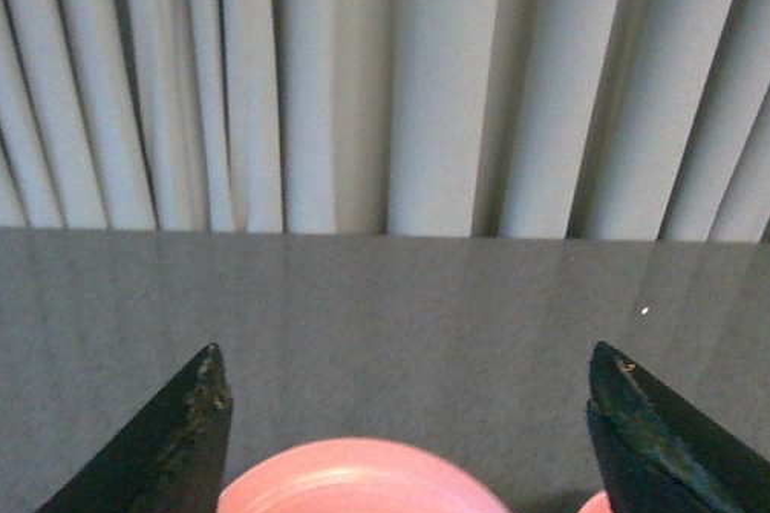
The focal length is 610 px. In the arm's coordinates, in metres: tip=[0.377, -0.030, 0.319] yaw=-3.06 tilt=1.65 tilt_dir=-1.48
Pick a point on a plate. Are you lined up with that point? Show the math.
Plate: pixel (336, 509)
Where the gripper would land if lowered straight down: below the picture
Offset right in the picture ≈ 0.002 m
Offset up in the picture ≈ 0.177 m
Picture right, in the arm's axes = (cos(yaw), sin(yaw)) = (cos(-3.06), sin(-3.06)) = (-0.997, -0.082)
Picture up, in the arm's axes = (-sin(yaw), cos(yaw)) = (0.082, -0.997)
Move = offset right × picture right + offset up × picture up = 0.002 × (-0.997, -0.082) + 0.177 × (0.082, -0.997) = (0.013, -0.177) m
Target = tip + move = (0.377, -0.030) + (0.013, -0.177) = (0.390, -0.207) m
Distance to move = √(0.013² + (-0.177)²) = 0.177 m
Lined up (within 0.02 m)? 0.177 ≥ 0.02, so no
